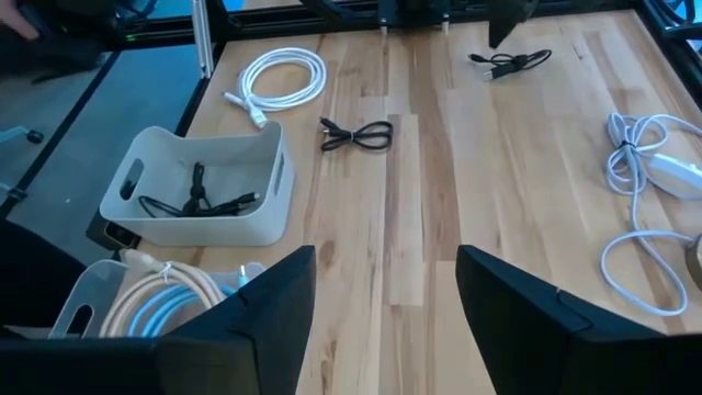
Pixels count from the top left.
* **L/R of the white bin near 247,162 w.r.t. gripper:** Left.
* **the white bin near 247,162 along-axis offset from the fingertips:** 383mm.
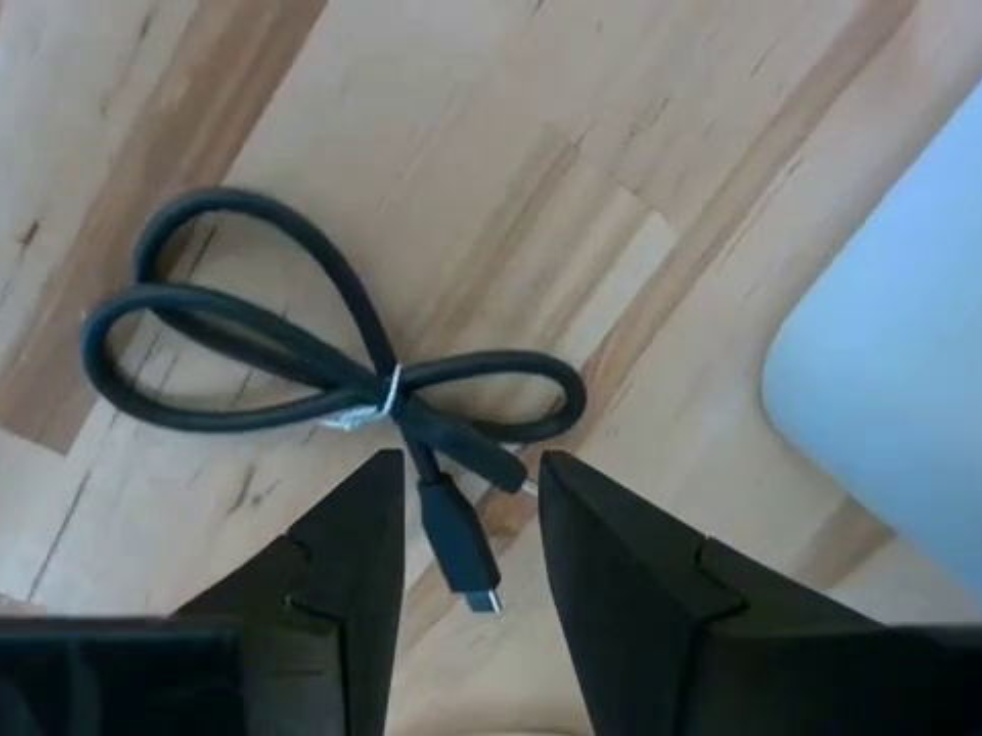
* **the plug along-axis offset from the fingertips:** 35mm.
